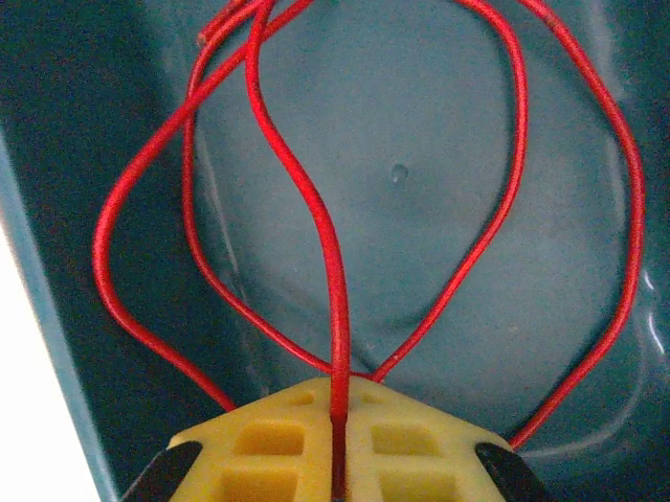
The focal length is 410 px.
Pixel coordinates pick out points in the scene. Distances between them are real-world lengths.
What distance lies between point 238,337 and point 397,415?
0.087 m

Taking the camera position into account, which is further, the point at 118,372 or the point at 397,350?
the point at 397,350

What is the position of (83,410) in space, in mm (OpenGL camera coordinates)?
(-56, -36, -92)

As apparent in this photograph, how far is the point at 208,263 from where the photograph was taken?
0.143 m

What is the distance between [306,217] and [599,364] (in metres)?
0.107

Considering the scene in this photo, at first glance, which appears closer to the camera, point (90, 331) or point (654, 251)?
point (90, 331)

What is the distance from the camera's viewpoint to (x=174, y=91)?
5.49 inches

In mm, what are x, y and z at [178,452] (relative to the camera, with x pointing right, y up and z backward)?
(-23, -30, -61)

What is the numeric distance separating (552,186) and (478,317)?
47mm

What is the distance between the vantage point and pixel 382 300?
0.140 m

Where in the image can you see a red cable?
[314,210]

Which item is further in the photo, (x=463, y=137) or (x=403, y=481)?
(x=463, y=137)

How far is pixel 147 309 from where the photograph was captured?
114 mm

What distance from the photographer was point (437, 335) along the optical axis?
13.9 centimetres

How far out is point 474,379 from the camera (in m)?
0.139

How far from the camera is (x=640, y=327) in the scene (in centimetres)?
12.7

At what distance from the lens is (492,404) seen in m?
0.139

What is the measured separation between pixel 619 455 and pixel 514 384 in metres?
0.038
